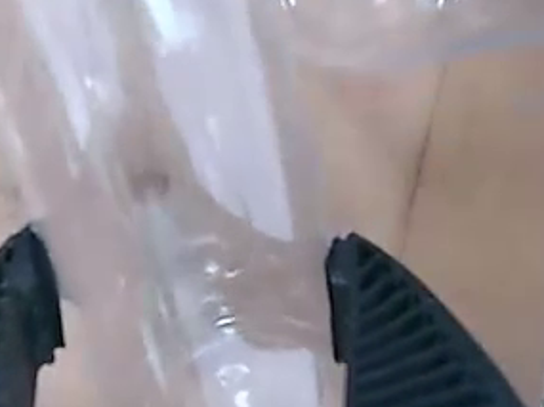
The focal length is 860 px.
**Question:** Which is more close to camera, point <378, 146> or point <401, 400>?
[A] point <401, 400>
[B] point <378, 146>
**Answer:** [A]

**Question:** So is point <380, 163> further from the camera than 0.1 m, would you say?
[A] No
[B] Yes
**Answer:** [B]

**Question:** Can you tell if point <361, 211> is more than 0.07 m away from the camera?
[A] No
[B] Yes
**Answer:** [B]

**Question:** Please tell me the depth of point <394, 85> as seen from the camera.
[A] 0.06 m
[B] 0.16 m
[C] 0.10 m
[D] 0.04 m
**Answer:** [B]

**Question:** Can you measure point <499, 278> to point <361, 211>?
[A] 0.02 m
[B] 0.03 m
[C] 0.01 m
**Answer:** [B]

**Question:** Where along the depth axis is point <499, 278>, counting from the camera?
[A] 0.13 m
[B] 0.22 m
**Answer:** [A]

**Question:** Compute the depth of point <327, 67> in camera coordinates.
[A] 1.09 m
[B] 0.30 m
[C] 0.16 m
[D] 0.57 m
**Answer:** [C]

**Question:** Checking: how far is point <401, 400> from point <380, 163>?
[A] 0.07 m
[B] 0.14 m
[C] 0.10 m
[D] 0.05 m
**Answer:** [A]

